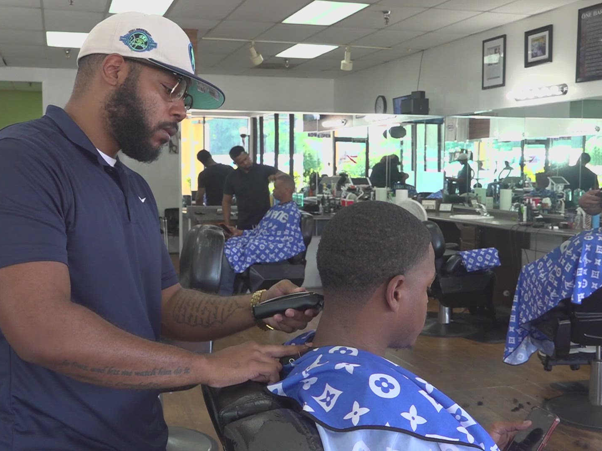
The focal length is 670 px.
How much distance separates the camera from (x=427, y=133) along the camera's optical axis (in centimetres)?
764

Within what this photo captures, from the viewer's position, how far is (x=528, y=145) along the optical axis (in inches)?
230

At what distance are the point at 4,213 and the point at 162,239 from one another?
0.45 meters

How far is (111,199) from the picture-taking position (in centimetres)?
112

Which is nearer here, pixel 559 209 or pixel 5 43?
pixel 559 209

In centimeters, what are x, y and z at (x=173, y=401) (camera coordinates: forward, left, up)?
(361, 69, -95)

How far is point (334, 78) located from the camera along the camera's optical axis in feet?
33.8

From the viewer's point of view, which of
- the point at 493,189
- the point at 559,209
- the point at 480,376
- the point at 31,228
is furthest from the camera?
the point at 493,189

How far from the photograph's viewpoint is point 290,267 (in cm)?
485

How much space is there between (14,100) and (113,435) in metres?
12.5

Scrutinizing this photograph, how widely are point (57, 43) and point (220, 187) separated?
7.99 feet

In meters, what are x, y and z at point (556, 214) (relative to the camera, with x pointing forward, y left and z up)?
(5.33, -2.01, 0.09)

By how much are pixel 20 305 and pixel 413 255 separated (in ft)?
2.16

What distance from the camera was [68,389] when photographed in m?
1.05

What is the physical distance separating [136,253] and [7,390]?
296 mm

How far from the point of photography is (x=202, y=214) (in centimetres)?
739

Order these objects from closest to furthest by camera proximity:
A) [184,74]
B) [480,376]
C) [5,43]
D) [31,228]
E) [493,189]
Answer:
[31,228]
[184,74]
[480,376]
[493,189]
[5,43]

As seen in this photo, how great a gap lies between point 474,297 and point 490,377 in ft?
3.55

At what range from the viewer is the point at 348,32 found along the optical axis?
275 inches

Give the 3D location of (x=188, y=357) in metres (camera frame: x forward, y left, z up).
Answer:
(1.01, 0.17, -0.20)

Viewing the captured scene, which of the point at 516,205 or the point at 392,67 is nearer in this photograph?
the point at 516,205

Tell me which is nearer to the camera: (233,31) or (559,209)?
(559,209)

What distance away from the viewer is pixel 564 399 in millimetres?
3597
